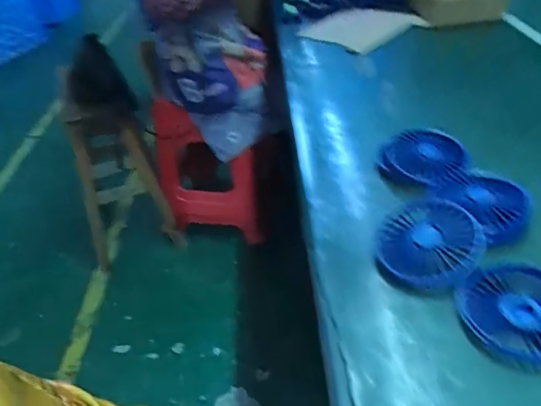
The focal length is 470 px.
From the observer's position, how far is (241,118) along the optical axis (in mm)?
1244

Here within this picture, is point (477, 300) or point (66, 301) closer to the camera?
point (477, 300)

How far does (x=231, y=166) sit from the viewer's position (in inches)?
51.41

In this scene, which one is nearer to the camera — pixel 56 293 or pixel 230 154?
pixel 230 154

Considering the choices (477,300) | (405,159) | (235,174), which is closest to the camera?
(477,300)

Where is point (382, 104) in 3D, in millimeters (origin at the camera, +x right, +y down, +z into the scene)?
(183, -160, 759)

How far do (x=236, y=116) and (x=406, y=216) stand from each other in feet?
2.822

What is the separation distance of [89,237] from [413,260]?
1.206 metres

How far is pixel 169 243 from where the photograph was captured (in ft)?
4.652

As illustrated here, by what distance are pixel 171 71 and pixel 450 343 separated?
0.903 metres

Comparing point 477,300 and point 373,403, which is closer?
point 373,403

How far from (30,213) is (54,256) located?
157 mm

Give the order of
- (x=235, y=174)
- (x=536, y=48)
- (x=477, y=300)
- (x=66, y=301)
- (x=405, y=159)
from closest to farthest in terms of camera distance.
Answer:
(x=477, y=300), (x=405, y=159), (x=536, y=48), (x=235, y=174), (x=66, y=301)

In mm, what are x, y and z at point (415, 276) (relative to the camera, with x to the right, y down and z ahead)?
(122, 61, 391)

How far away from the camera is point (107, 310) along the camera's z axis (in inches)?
55.47

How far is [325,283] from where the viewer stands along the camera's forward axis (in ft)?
1.347

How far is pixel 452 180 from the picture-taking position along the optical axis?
475 millimetres

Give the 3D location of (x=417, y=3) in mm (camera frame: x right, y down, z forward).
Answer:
(337, -456, 1065)

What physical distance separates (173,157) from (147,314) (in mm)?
503

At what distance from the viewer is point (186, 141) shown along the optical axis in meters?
1.205

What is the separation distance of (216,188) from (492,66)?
812 mm

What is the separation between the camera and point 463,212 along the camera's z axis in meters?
0.410

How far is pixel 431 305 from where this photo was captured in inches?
14.93
